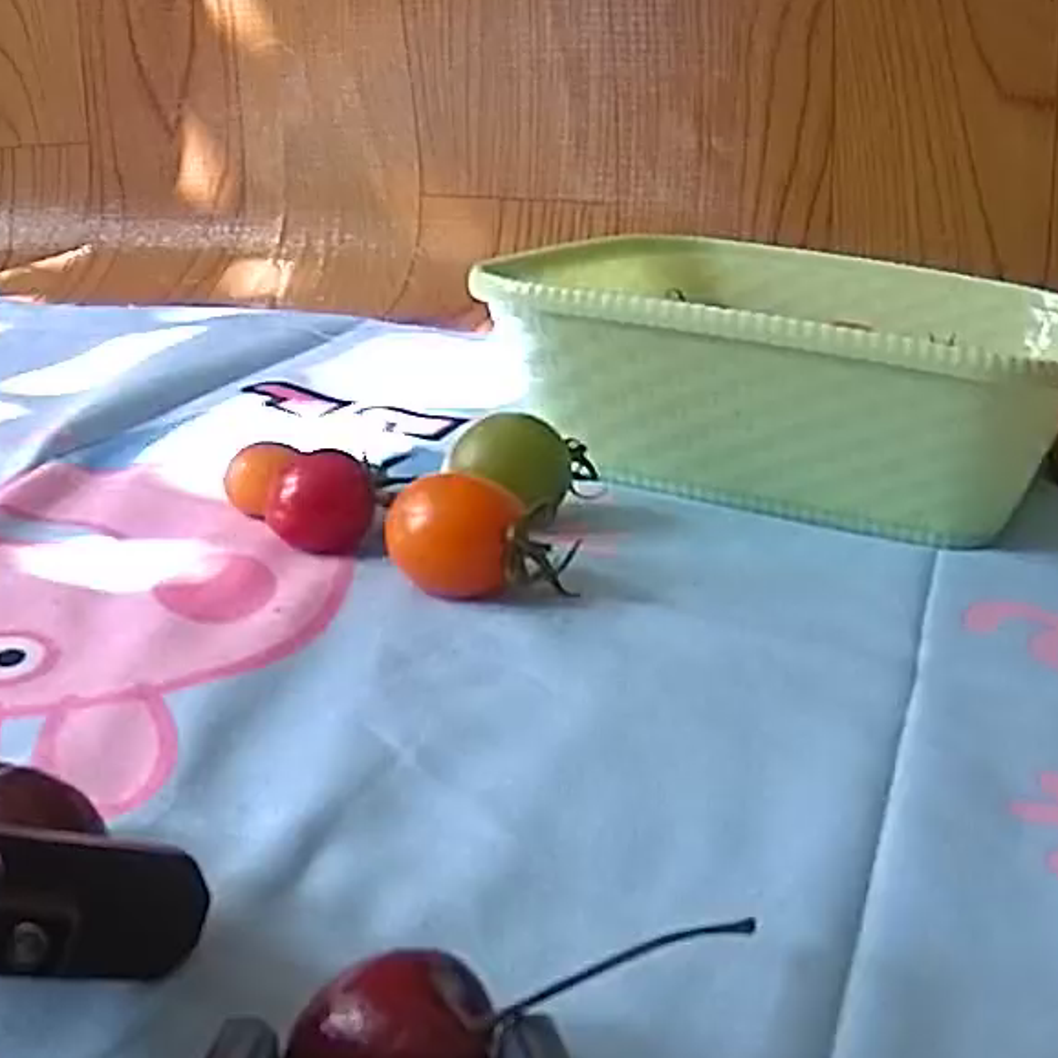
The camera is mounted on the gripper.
The depth of the orange-red tomato at (447, 533) is 28.7 cm.
A grasp on the orange-red tomato at (447, 533) requires a jaw opening of about 2.9 cm.
